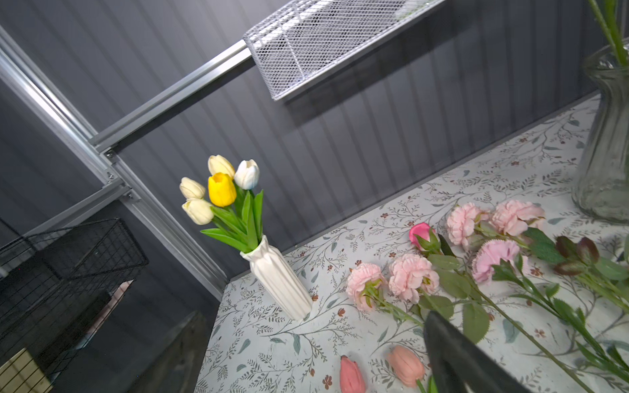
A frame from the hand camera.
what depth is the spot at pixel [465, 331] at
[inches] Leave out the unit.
12.4
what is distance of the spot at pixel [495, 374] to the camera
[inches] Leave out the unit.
2.5
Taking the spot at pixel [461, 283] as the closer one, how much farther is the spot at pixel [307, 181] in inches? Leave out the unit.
10.5
